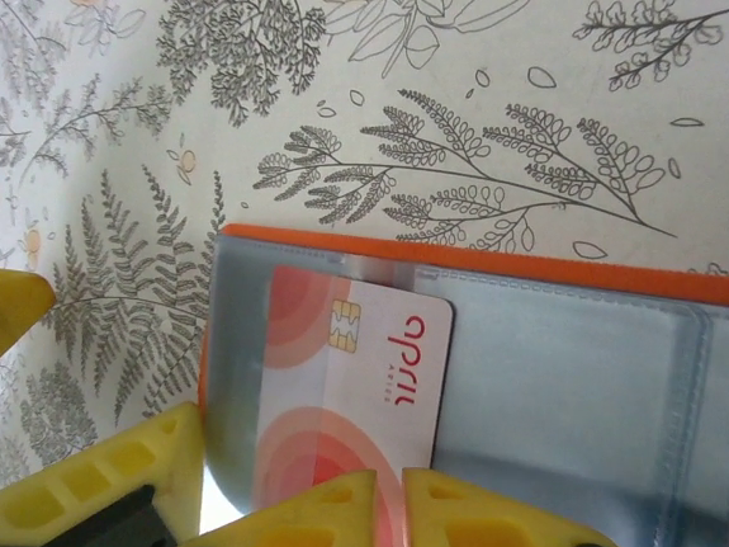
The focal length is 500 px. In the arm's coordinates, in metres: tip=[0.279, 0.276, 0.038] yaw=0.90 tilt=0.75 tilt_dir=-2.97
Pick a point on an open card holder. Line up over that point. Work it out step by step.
Open card holder: at (483, 250)
Spot straight below the gripper: (443, 465)
Error right in the image: about 0.010 m
Error up in the image: about 0.047 m
Image right, in the arm's axes = (cos(yaw), sin(yaw)) = (cos(0.90), sin(0.90)) = (0.622, 0.783)
Image up, in the arm's axes = (-sin(yaw), cos(yaw)) = (-0.783, 0.622)
Move = error right * image right + error up * image up = 0.010 * (0.622, 0.783) + 0.047 * (-0.783, 0.622) = (-0.031, 0.037) m
Target = tip + move = (0.279, 0.276) + (-0.031, 0.037) = (0.248, 0.313) m
Length of the move = sqrt((-0.031)^2 + 0.037^2) = 0.048 m
Lined up before moving (within 0.02 m)? 0.048 >= 0.02, so no
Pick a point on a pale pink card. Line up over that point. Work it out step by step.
Pale pink card: at (355, 368)
Spot straight below the gripper: (443, 465)
Error right in the image: about -0.023 m
Error up in the image: about 0.020 m
Image right, in the arm's axes = (cos(yaw), sin(yaw)) = (cos(0.90), sin(0.90)) = (0.622, 0.783)
Image up, in the arm's axes = (-sin(yaw), cos(yaw)) = (-0.783, 0.622)
Move = error right * image right + error up * image up = -0.023 * (0.622, 0.783) + 0.020 * (-0.783, 0.622) = (-0.030, -0.006) m
Target = tip + move = (0.279, 0.276) + (-0.030, -0.006) = (0.249, 0.270) m
Length of the move = sqrt((-0.030)^2 + (-0.006)^2) = 0.031 m
Lined up before moving (within 0.02 m)? 0.031 >= 0.02, so no
